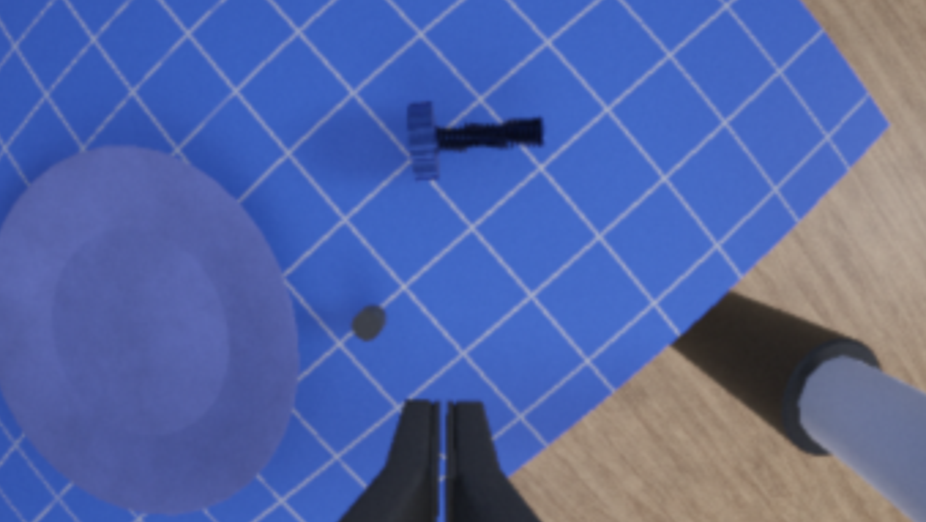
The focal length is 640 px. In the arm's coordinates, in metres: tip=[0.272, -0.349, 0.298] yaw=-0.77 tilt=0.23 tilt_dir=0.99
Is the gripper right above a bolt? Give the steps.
Bolt: pixel (463, 138)
Going straight down, the gripper lands at: (466, 269)
Offset right in the picture ≈ -0.004 m
Offset up in the picture ≈ 0.083 m
Picture right, in the arm's axes = (cos(yaw), sin(yaw)) = (cos(-0.77), sin(-0.77)) = (0.718, -0.696)
Picture up, in the arm's axes = (-sin(yaw), cos(yaw)) = (0.696, 0.718)
Move = offset right · picture right + offset up · picture up = -0.004 · (0.718, -0.696) + 0.083 · (0.696, 0.718) = (0.055, 0.062) m
New position = tip + move = (0.272, -0.349) + (0.055, 0.062) = (0.327, -0.287) m
Distance to move = √(0.055² + 0.062²) = 0.083 m
Lined up (within 0.02 m)? 0.083 ≥ 0.02, so no
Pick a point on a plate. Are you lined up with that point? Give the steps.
Plate: pixel (140, 332)
Going straight down, the gripper lands at: (466, 269)
Offset right in the picture ≈ -0.233 m
Offset up in the picture ≈ -0.052 m
Picture right, in the arm's axes = (cos(yaw), sin(yaw)) = (cos(-0.77), sin(-0.77)) = (0.718, -0.696)
Picture up, in the arm's axes = (-sin(yaw), cos(yaw)) = (0.696, 0.718)
Move = offset right · picture right + offset up · picture up = -0.233 · (0.718, -0.696) + (-0.052) · (0.696, 0.718) = (-0.203, 0.125) m
New position = tip + move = (0.272, -0.349) + (-0.203, 0.125) = (0.069, -0.224) m
Distance to move = √((-0.203)² + 0.125²) = 0.238 m
Lined up (within 0.02 m)? 0.238 ≥ 0.02, so no
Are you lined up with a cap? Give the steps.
Cap: pixel (370, 323)
Going straight down, the gripper lands at: (466, 269)
Offset right in the picture ≈ -0.058 m
Offset up in the picture ≈ -0.032 m
Picture right, in the arm's axes = (cos(yaw), sin(yaw)) = (cos(-0.77), sin(-0.77)) = (0.718, -0.696)
Picture up, in the arm's axes = (-sin(yaw), cos(yaw)) = (0.696, 0.718)
Move = offset right · picture right + offset up · picture up = -0.058 · (0.718, -0.696) + (-0.032) · (0.696, 0.718) = (-0.064, 0.017) m
New position = tip + move = (0.272, -0.349) + (-0.064, 0.017) = (0.208, -0.332) m
Distance to move = √((-0.064)² + 0.017²) = 0.066 m
Lined up (within 0.02 m)? 0.066 ≥ 0.02, so no
